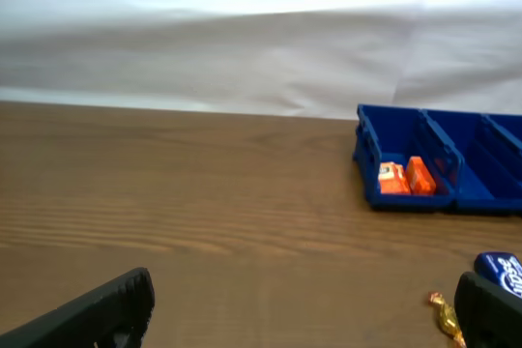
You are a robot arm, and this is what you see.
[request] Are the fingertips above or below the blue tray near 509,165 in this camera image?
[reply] below
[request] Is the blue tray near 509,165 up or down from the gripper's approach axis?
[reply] down
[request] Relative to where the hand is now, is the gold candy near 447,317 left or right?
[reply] right
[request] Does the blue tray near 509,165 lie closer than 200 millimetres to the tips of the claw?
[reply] no
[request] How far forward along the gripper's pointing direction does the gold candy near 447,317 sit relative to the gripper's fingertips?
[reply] 127 millimetres
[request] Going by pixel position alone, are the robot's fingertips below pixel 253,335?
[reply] no
